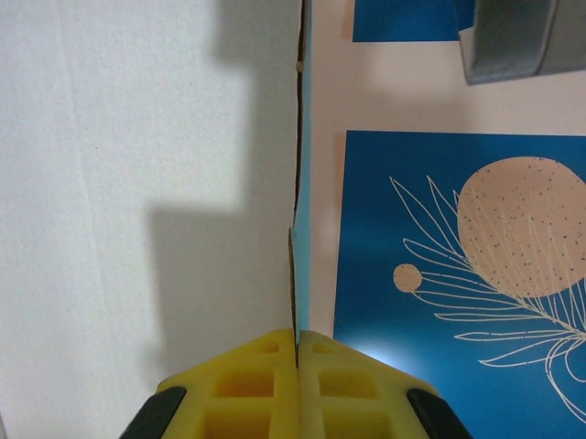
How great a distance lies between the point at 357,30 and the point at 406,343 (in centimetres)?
42.0

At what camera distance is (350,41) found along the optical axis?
0.490m

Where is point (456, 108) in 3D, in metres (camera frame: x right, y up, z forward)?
(0.213, 0.144, 0.462)

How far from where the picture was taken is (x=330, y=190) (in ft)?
1.565

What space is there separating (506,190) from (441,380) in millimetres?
248

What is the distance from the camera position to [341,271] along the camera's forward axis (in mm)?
467

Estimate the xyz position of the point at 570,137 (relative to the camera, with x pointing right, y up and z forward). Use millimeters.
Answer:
(344, 101, 438)

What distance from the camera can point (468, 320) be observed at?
439 mm

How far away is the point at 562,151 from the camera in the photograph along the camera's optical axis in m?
0.438

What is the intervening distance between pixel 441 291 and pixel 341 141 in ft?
0.759

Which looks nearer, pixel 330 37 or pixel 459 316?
pixel 459 316

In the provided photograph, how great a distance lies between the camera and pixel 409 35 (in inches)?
18.84

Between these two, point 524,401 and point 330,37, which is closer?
point 524,401

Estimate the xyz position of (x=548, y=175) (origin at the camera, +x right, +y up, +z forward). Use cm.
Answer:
(31.7, 5.5, 43.8)

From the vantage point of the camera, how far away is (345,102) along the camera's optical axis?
1.586 ft

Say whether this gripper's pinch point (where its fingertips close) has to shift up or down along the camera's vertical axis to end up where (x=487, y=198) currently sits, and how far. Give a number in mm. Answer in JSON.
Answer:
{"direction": "up", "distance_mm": 59}

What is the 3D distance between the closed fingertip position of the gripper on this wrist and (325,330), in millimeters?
387

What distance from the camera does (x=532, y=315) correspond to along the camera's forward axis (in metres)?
0.429

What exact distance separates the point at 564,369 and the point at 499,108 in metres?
0.325

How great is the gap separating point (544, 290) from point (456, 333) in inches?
4.56

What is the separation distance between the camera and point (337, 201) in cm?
47.5

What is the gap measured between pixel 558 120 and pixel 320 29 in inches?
12.94

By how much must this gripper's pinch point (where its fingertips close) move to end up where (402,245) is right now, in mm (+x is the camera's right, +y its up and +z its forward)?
(140, 0, 364)

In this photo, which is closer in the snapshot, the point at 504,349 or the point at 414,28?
the point at 504,349
